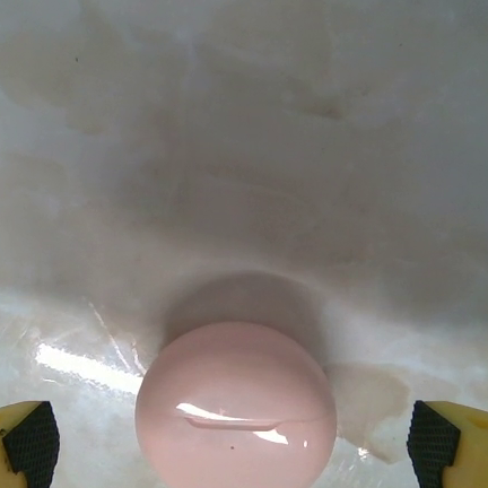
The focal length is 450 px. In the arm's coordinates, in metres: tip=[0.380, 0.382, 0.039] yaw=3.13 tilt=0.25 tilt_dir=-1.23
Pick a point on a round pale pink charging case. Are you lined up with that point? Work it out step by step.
Round pale pink charging case: pixel (235, 418)
Where the gripper would land: (236, 411)
Error right in the picture ≈ 0.000 m
Error up in the picture ≈ -0.002 m
Picture right, in the arm's axes = (cos(yaw), sin(yaw)) = (cos(3.13), sin(3.13)) = (-1.000, 0.012)
Picture up, in the arm's axes = (-sin(yaw), cos(yaw)) = (-0.012, -1.000)
Move = error right * picture right + error up * picture up = 0.000 * (-1.000, 0.012) + (-0.002) * (-0.012, -1.000) = (0.000, 0.002) m
New position = tip + move = (0.380, 0.382) + (0.000, 0.002) = (0.380, 0.384) m
Length of the move = sqrt(0.000^2 + 0.002^2) = 0.002 m
Lined up (within 0.02 m)? 0.002 < 0.02, so yes
